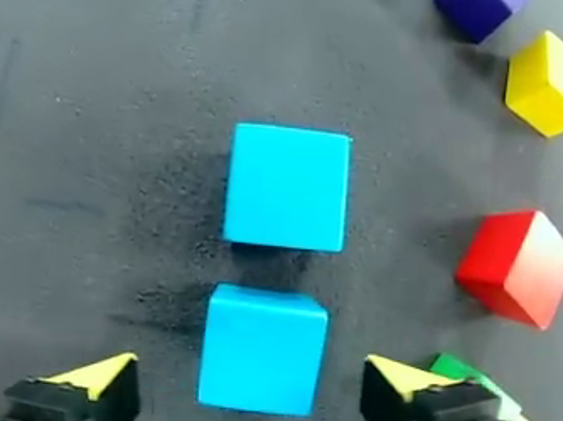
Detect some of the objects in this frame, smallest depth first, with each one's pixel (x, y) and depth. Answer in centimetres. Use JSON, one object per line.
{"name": "blue cube", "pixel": [263, 351], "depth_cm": 8.7}
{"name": "blue cube", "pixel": [287, 187], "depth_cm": 8.8}

